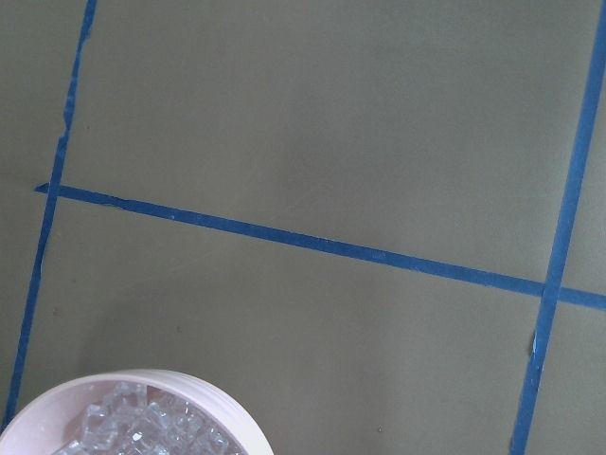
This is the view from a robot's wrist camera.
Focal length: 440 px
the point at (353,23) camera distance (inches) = 13
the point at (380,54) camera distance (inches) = 13
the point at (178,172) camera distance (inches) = 14
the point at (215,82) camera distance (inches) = 14
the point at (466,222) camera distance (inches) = 13
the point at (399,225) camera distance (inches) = 13
